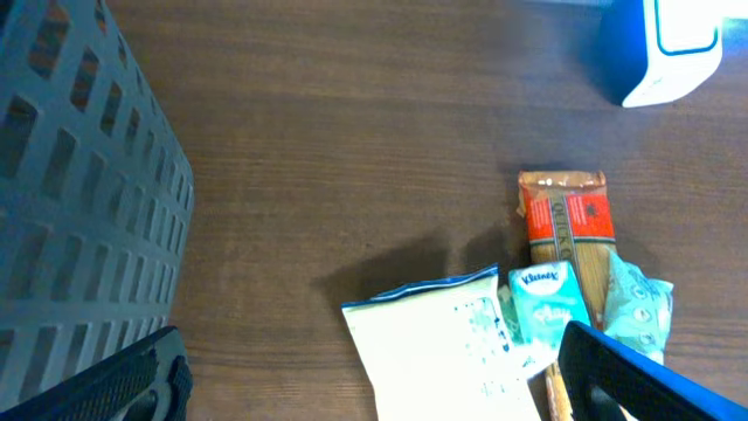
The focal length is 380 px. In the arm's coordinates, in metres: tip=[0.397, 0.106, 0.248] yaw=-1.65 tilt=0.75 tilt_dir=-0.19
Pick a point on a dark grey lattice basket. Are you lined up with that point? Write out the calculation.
Dark grey lattice basket: pixel (70, 176)
Going straight down, the gripper lands at: (346, 329)
Error right in the picture: about -0.128 m
Error up in the picture: about 0.065 m
Picture right, in the arm's axes = (cos(yaw), sin(yaw)) = (cos(-1.65), sin(-1.65)) = (-0.079, -0.997)
Picture up, in the arm's axes = (-sin(yaw), cos(yaw)) = (0.997, -0.079)
Move = error right * picture right + error up * picture up = -0.128 * (-0.079, -0.997) + 0.065 * (0.997, -0.079) = (0.075, 0.122) m
Goal = tip + move = (0.397, 0.106) + (0.075, 0.122) = (0.472, 0.228) m
Length of the move = sqrt(0.075^2 + 0.122^2) = 0.143 m
Lined up (within 0.02 m)? 0.143 >= 0.02, so no
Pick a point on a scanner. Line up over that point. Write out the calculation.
Scanner: pixel (660, 47)
Going straight down, the gripper lands at: (346, 329)
Error right in the picture: about 0.304 m
Error up in the picture: about 0.271 m
Picture right, in the arm's axes = (cos(yaw), sin(yaw)) = (cos(-1.65), sin(-1.65)) = (-0.079, -0.997)
Picture up, in the arm's axes = (-sin(yaw), cos(yaw)) = (0.997, -0.079)
Move = error right * picture right + error up * picture up = 0.304 * (-0.079, -0.997) + 0.271 * (0.997, -0.079) = (0.246, -0.324) m
Goal = tip + move = (0.397, 0.106) + (0.246, -0.324) = (0.643, -0.218) m
Length of the move = sqrt(0.246^2 + (-0.324)^2) = 0.407 m
Lined up already (within 0.02 m)? 0.407 >= 0.02, so no
